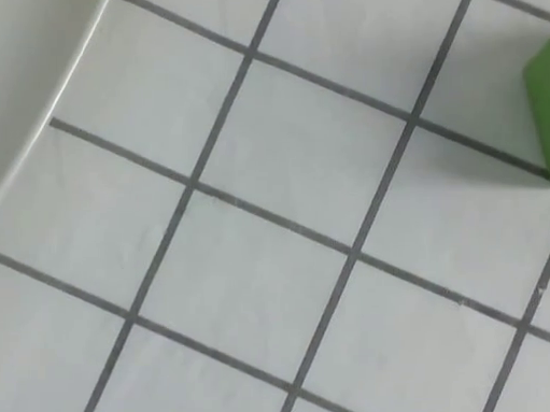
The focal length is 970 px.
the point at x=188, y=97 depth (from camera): 0.276 m
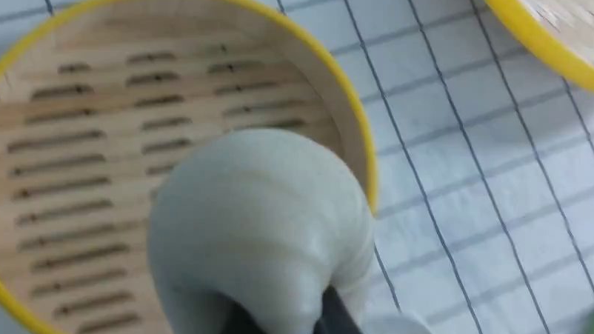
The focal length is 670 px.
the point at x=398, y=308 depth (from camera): 0.448 m
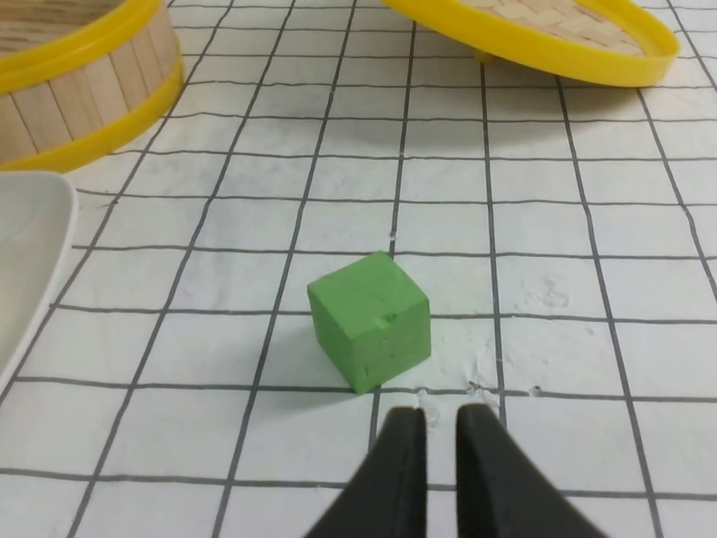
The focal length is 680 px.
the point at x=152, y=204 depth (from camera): 0.366 m
